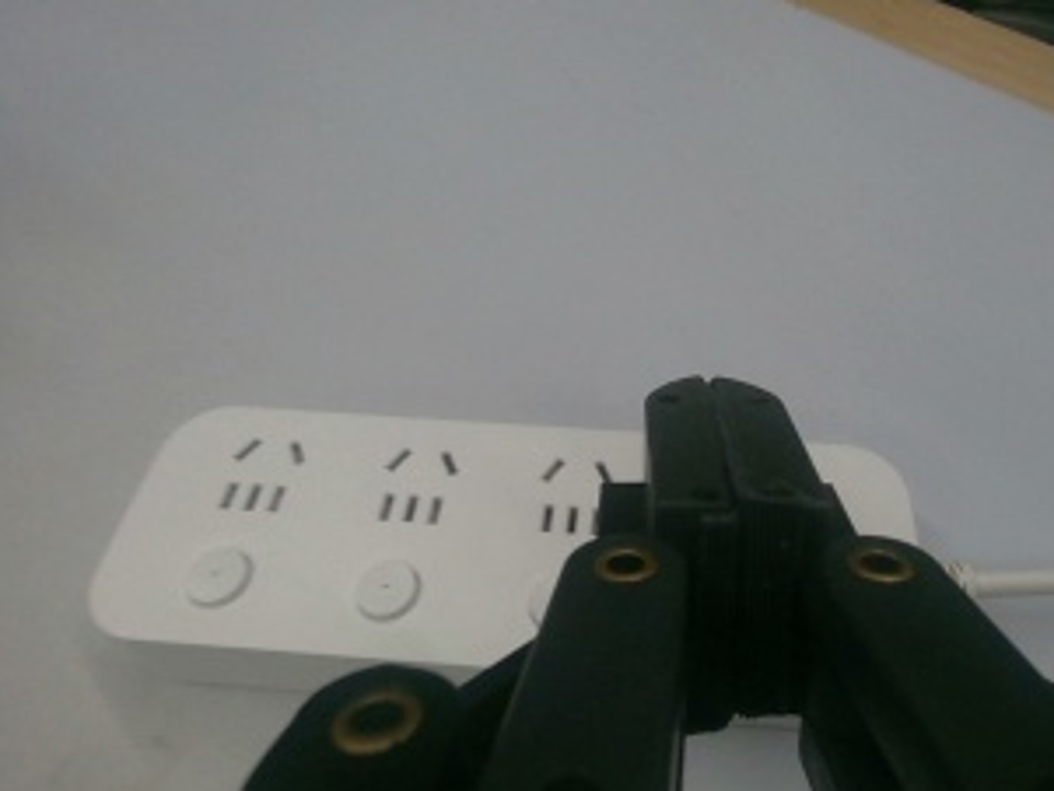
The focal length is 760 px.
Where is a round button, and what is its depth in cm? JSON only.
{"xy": [386, 593], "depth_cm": 18.1}
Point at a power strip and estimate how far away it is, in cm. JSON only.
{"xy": [341, 540], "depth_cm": 19.2}
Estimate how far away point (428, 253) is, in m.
0.298
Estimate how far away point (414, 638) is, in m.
0.177
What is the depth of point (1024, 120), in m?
0.360
